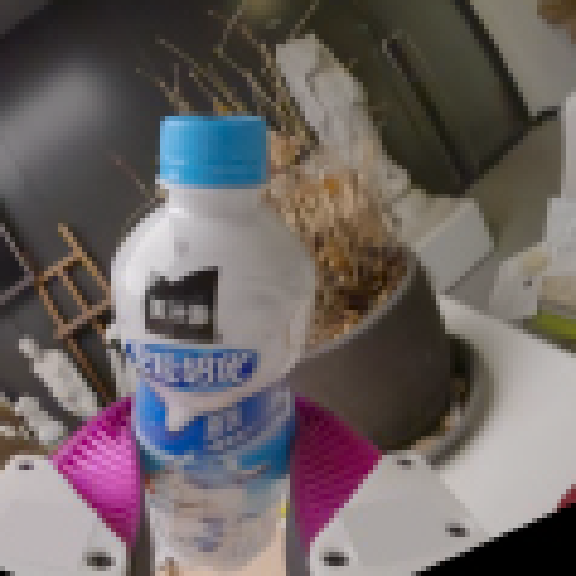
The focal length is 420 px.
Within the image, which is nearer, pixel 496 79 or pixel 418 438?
pixel 418 438

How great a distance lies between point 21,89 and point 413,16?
302.7cm

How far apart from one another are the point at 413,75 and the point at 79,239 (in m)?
2.708

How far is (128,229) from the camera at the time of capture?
236.0 cm

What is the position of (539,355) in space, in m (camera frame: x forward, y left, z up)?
(0.476, -0.335, -0.098)

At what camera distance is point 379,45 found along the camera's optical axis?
276.7cm

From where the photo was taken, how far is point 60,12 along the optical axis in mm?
1992

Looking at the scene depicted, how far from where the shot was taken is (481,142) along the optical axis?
3184 millimetres

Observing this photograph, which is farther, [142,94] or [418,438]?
[142,94]

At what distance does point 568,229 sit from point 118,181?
2.282 meters

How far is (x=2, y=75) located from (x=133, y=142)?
104.0 centimetres

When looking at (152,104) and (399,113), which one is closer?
(152,104)

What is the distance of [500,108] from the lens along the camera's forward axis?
3.212 meters

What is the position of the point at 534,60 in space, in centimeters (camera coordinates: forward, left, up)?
(294.4, -239.7, 192.7)

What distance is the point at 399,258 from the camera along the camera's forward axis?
487 millimetres

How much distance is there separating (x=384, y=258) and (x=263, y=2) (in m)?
2.596

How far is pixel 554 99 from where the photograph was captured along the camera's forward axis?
3049 mm

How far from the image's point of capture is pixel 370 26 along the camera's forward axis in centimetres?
272.3

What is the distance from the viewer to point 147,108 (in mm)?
2264

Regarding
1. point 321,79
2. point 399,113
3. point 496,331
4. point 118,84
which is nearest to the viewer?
point 496,331

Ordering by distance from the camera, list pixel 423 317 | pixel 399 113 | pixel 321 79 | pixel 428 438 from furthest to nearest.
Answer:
pixel 399 113, pixel 321 79, pixel 428 438, pixel 423 317

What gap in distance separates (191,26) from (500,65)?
9.265 feet

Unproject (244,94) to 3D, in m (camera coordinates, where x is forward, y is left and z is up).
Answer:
(2.406, 0.242, 1.187)
